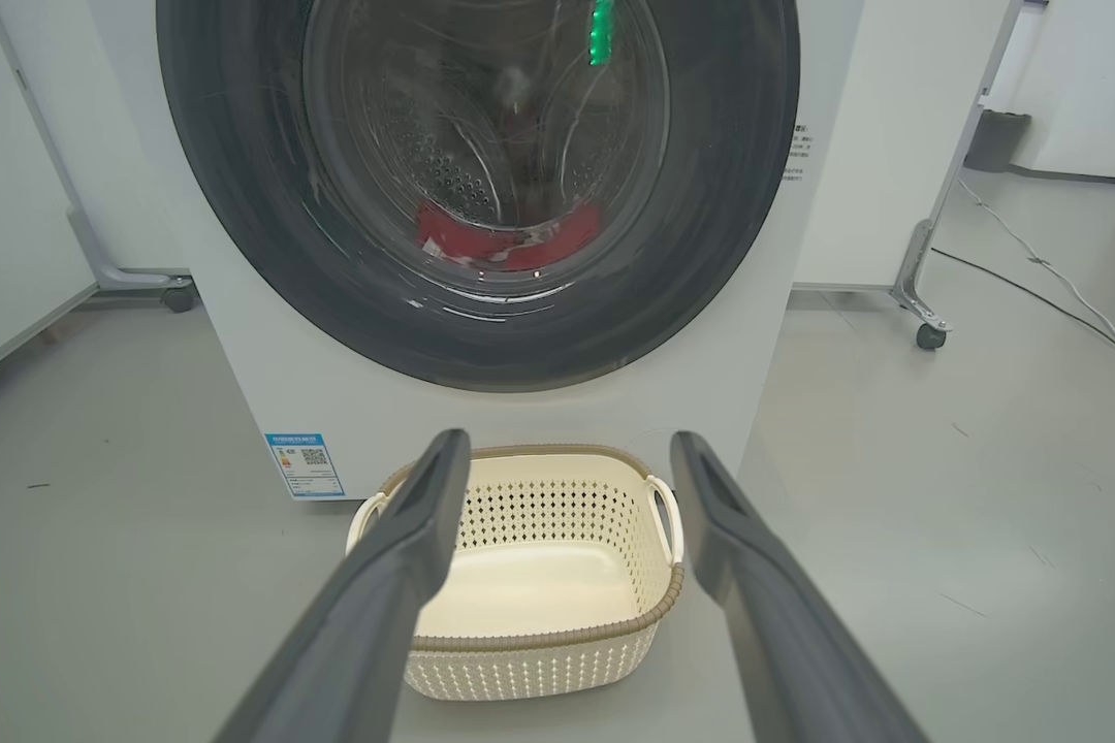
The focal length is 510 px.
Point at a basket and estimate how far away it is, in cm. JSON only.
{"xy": [544, 612], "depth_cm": 53.0}
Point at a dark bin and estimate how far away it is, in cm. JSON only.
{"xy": [998, 132], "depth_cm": 220.0}
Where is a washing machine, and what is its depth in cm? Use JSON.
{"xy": [484, 184], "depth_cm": 48.4}
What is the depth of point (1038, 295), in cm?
126.6
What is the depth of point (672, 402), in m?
0.55
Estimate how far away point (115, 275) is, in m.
0.99
